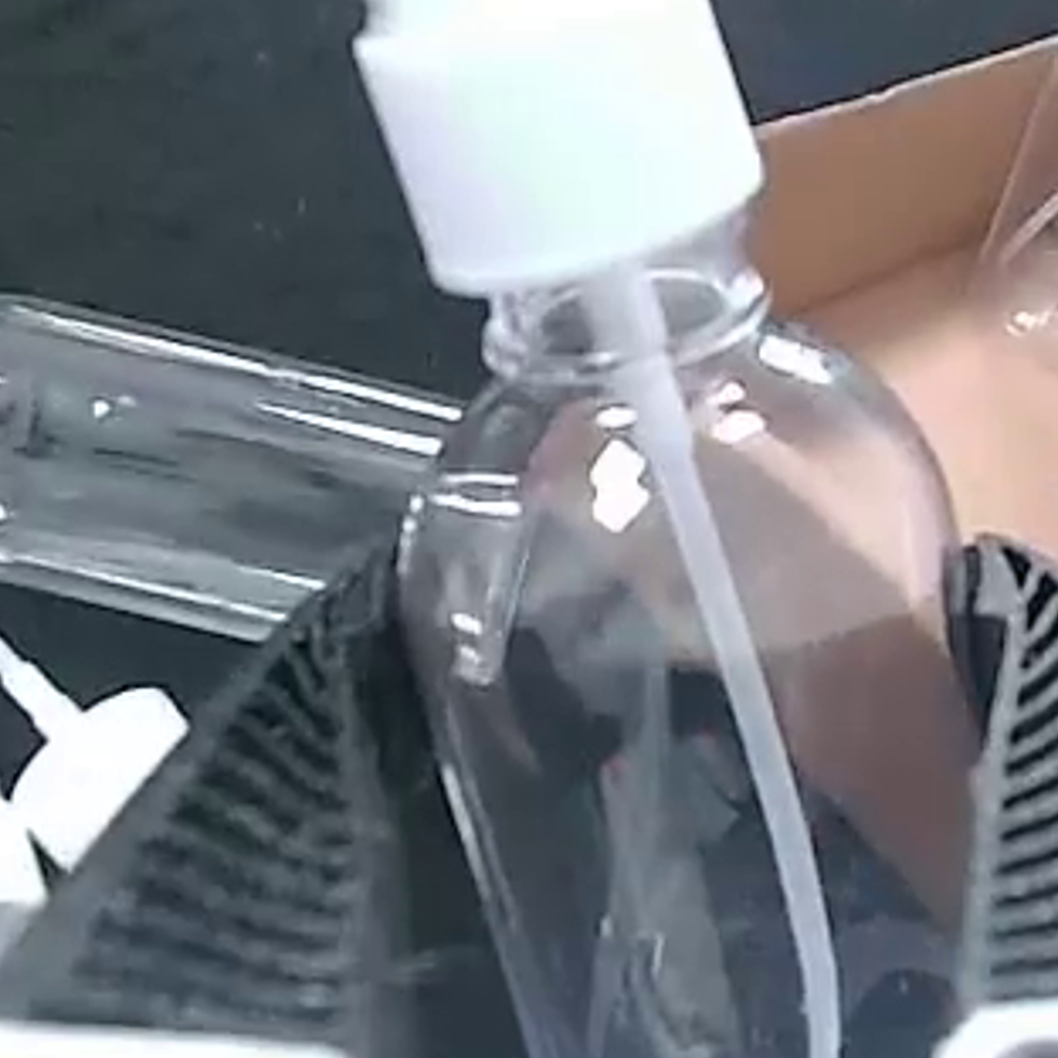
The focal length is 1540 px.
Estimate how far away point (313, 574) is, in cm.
22.0
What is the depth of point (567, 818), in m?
0.114
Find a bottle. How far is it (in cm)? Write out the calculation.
Pixel: (188, 479)
Endpoints: (58, 591), (122, 320)
Apparent span = √((122 - 58)² + (591 - 320)²) = 278 px
Physical span ≈ 4.0 cm
Depth = focal length × physical span / apparent span = 1540 × 4.0 / 278 = 22.2 cm
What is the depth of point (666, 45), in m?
0.099
